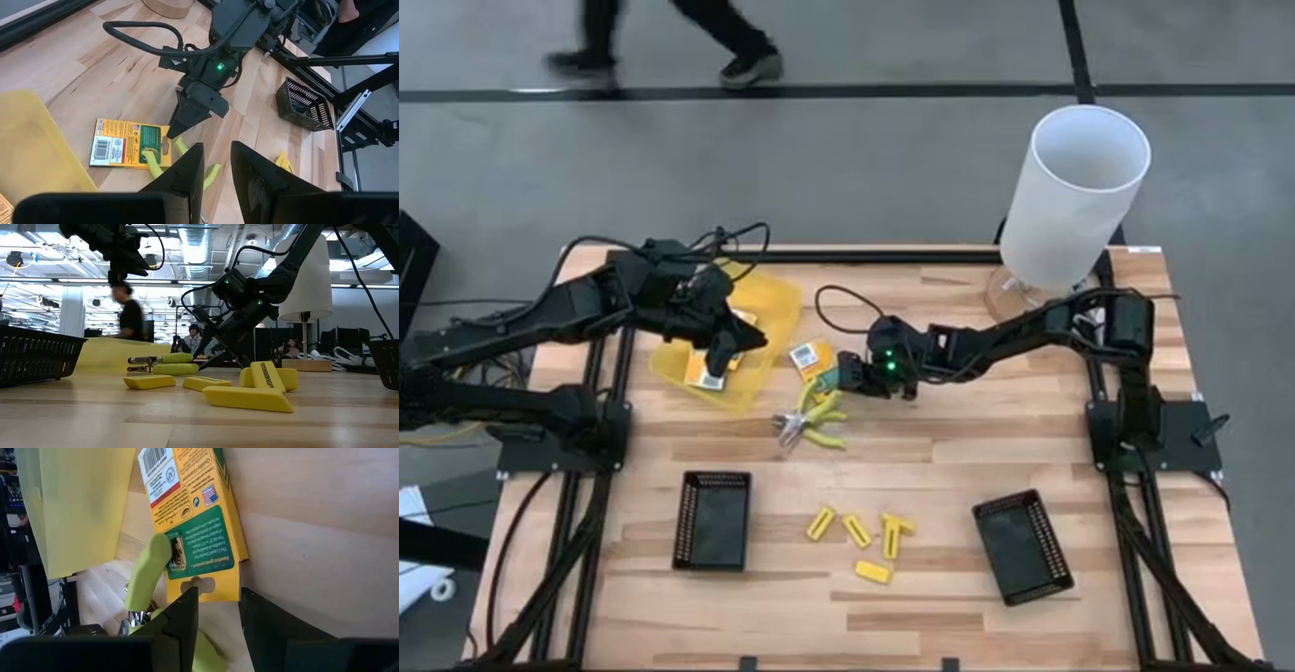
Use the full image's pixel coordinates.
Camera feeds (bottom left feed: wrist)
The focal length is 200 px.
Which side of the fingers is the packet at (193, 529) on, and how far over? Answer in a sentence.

Laterally, the packet at (193, 529) lies away from the gripper tips by 1.4 centimetres left.

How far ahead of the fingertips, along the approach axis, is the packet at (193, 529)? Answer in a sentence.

Measured along the approach axis, the fingertips are short of the packet at (193, 529) by 2.3 centimetres.

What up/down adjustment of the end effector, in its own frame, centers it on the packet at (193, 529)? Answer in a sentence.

Measured in the wrist cam image, the packet at (193, 529)'s vertical distance from the end effector's aim line is 3.1 centimetres up.

